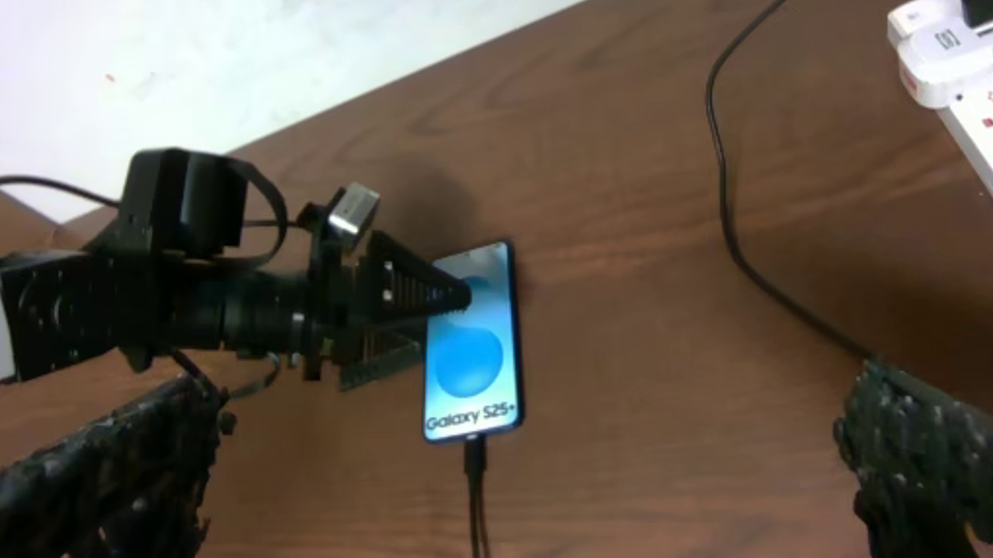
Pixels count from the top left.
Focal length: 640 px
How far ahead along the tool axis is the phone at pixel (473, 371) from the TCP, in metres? It's 0.304 m.
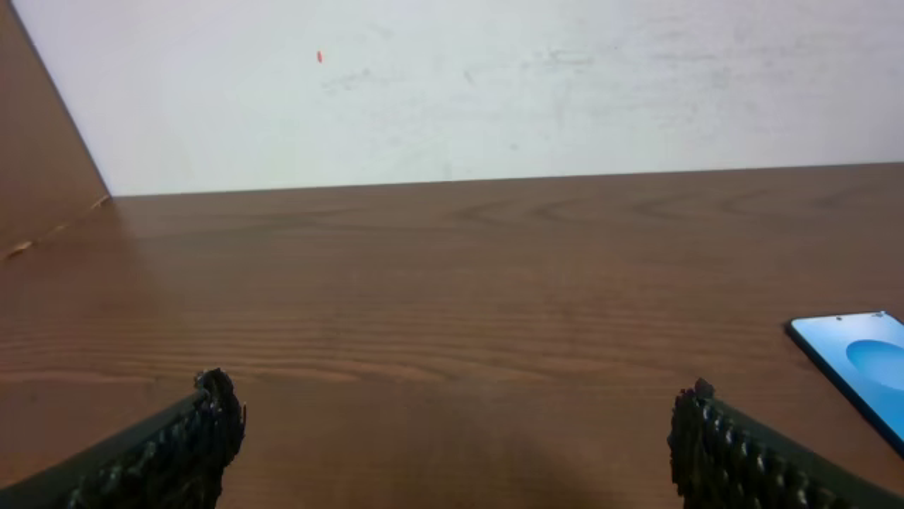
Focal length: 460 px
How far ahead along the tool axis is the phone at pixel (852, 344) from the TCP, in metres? It's 0.184 m.
